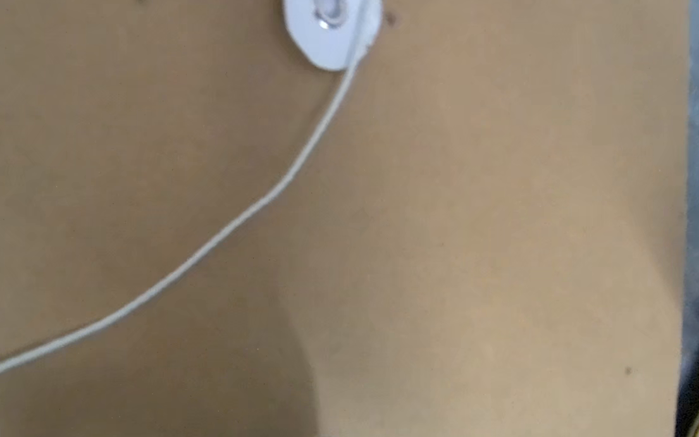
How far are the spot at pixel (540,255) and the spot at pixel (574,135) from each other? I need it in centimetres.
3 cm.

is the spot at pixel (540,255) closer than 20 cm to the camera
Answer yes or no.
Yes.

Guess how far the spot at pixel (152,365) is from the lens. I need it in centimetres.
8 cm.

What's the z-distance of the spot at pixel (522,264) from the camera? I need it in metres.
0.13 m.

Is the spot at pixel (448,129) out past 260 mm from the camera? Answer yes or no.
No.

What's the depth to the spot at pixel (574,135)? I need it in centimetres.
13 cm.

